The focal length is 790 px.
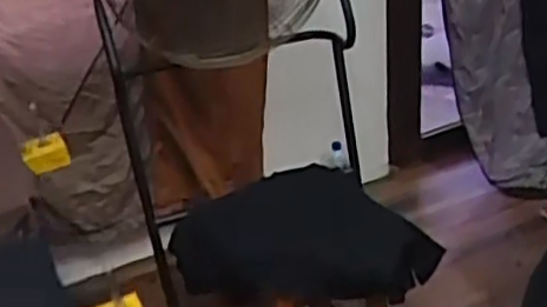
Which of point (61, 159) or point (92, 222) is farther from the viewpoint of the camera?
point (92, 222)

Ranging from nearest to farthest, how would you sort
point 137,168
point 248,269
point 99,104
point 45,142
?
point 45,142, point 248,269, point 99,104, point 137,168

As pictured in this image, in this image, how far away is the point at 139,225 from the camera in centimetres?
231.4

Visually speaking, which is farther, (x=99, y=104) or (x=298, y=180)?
(x=99, y=104)

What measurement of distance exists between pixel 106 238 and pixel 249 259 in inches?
31.73

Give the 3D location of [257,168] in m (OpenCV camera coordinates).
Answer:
(-0.049, 0.047, 2.446)

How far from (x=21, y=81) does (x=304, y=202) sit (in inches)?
29.58

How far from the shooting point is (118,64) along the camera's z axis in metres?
1.857

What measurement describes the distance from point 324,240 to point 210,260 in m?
0.246

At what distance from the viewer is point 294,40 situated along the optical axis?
198.9 cm

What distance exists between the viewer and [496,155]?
279.9 cm

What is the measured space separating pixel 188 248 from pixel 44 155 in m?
0.337

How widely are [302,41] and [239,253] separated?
65.1 centimetres

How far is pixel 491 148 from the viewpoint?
109.44 inches

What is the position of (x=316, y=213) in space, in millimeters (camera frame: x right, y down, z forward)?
(90, 126, 1656)

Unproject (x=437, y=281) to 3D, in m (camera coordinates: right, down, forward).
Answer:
(0.458, 0.358, 2.182)

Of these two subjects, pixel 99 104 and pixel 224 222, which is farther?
pixel 99 104

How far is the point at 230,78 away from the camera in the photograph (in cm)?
205.8

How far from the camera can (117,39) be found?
1.773m

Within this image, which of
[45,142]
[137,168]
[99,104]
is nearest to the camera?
[45,142]

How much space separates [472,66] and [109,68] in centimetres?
135.1

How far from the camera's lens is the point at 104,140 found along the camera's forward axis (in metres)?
2.048

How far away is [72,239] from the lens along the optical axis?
2208 mm
